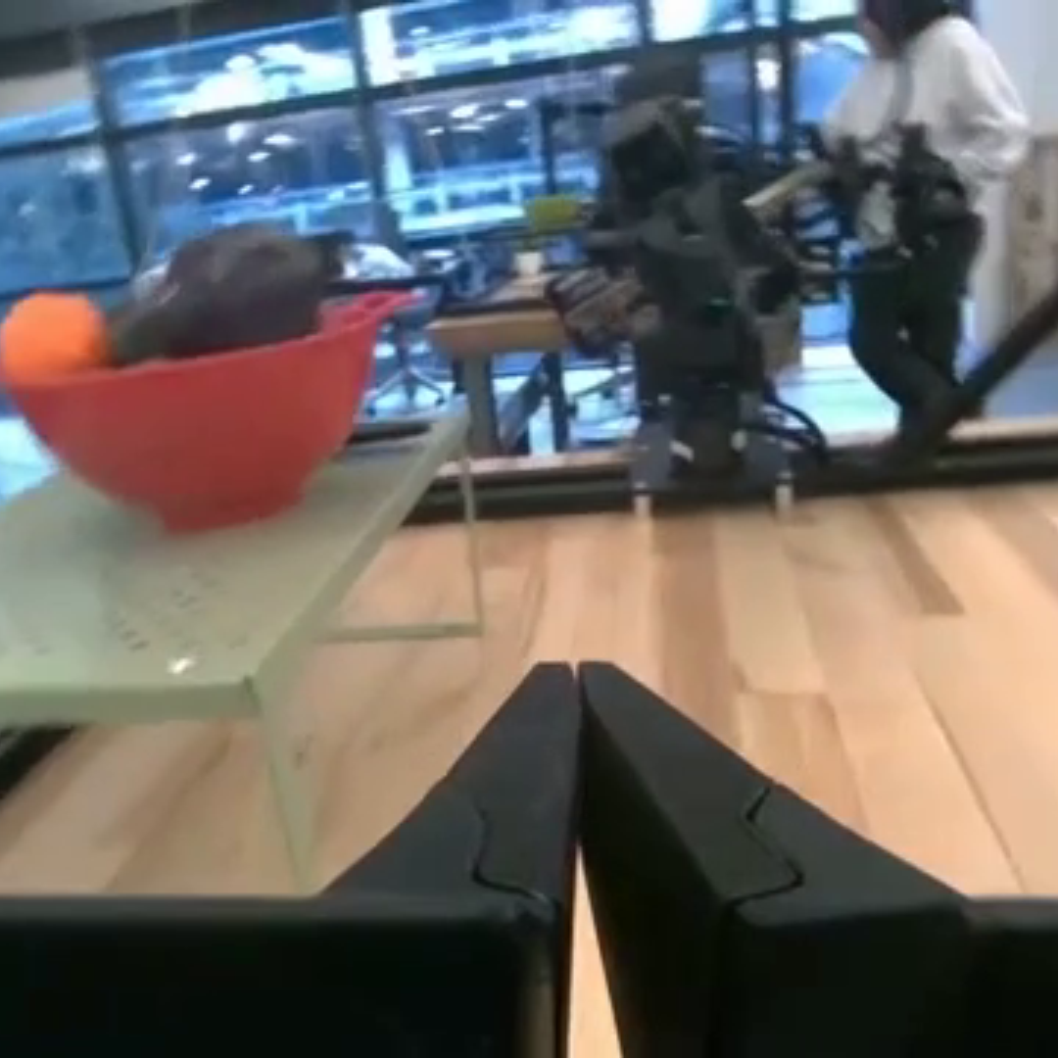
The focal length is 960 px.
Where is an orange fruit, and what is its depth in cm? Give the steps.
Location: (54, 333)
Endpoints: (52, 295), (52, 374)
Apparent span = 374 - 295 = 79 px
Actual span: about 3.1 cm
Depth = focal length * actual span / apparent span = 960 * 3.1 / 79 = 37.7 cm
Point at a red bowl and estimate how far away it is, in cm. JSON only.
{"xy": [204, 436], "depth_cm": 35.3}
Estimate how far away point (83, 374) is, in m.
0.337
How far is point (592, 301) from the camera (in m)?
0.584
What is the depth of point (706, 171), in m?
0.569
